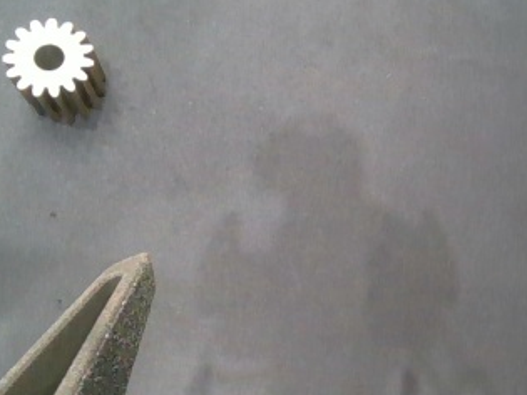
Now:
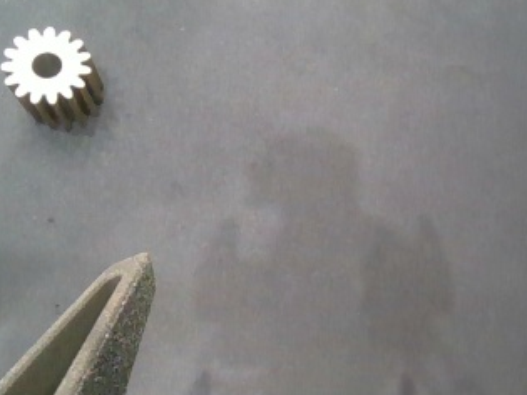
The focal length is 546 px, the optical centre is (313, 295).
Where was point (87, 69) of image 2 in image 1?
[90, 61]
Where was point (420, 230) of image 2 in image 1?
[426, 226]
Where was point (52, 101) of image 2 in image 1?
[55, 94]
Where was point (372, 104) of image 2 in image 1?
[378, 98]
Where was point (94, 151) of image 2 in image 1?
[97, 144]
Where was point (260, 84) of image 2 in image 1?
[264, 77]
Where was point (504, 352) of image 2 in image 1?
[509, 350]
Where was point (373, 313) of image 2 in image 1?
[378, 310]
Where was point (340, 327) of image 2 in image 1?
[344, 324]
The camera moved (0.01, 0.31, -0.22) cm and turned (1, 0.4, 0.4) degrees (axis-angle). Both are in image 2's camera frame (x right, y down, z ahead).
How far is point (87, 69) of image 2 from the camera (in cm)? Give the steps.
Match in image 1: (90, 61)
Lens distortion: small
With the camera's turn undone = (90, 61) rotated by (-1, -0.4, -0.4) degrees = (86, 73)
Shift in y = 73 - 69 = 4 px, too small to triangulate
Estimated depth ≈ 26.7 cm
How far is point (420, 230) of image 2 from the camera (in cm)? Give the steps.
Match in image 1: (426, 226)
Lens distortion: small
With the camera's turn undone = (426, 226) rotated by (-1, -0.4, -0.4) degrees = (421, 235)
Shift in y = 235 - 230 = 5 px, too small to triangulate
Estimated depth ≈ 29.4 cm
